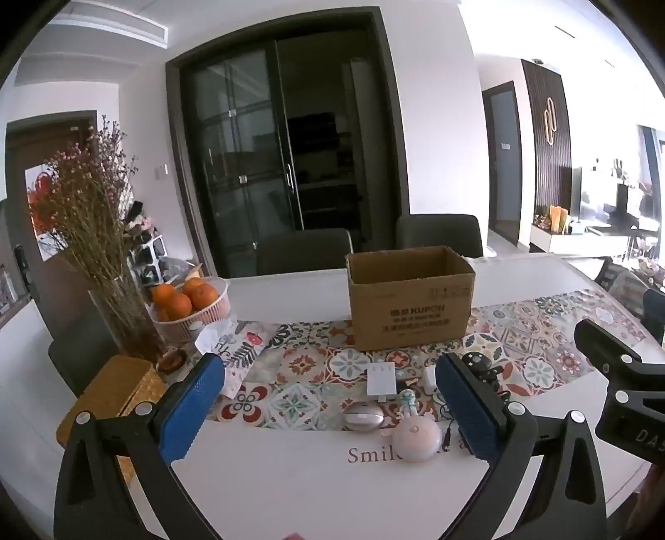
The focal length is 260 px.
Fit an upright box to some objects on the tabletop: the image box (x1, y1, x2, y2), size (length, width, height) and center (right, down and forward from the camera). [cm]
1. pink round object: [392, 416, 443, 461]; [6.6, 6.3, 3.5]; [11.6, 23.2, 28.0] cm
2. silver computer mouse: [342, 402, 384, 432]; [5.8, 3.6, 3.0]; [4.7, 22.1, 33.1] cm

